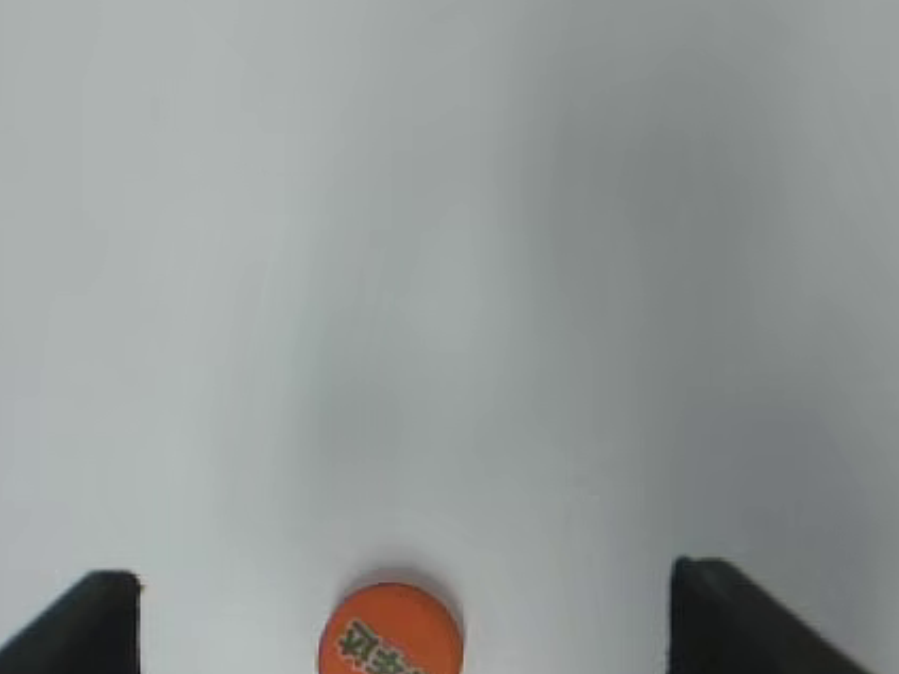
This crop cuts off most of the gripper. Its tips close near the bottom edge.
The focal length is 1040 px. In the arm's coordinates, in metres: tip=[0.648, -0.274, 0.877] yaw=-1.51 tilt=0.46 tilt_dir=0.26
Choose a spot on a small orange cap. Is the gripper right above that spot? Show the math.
Small orange cap: pixel (392, 653)
Where the gripper would land: (442, 564)
Error right in the image ≈ -0.010 m
Error up in the image ≈ -0.015 m
Image right, in the arm's axes = (cos(yaw), sin(yaw)) = (cos(-1.51), sin(-1.51)) = (0.061, -0.998)
Image up, in the arm's axes = (-sin(yaw), cos(yaw)) = (0.998, 0.061)
Move = error right × image right + error up × image up = -0.010 × (0.061, -0.998) + (-0.015) × (0.998, 0.061) = (-0.016, 0.009) m
New position = tip + move = (0.648, -0.274) + (-0.016, 0.009) = (0.632, -0.265) m
Length of the move = √((-0.016)² + 0.009²) = 0.018 m
Lined up (within 0.02 m)? 0.018 < 0.02, so yes
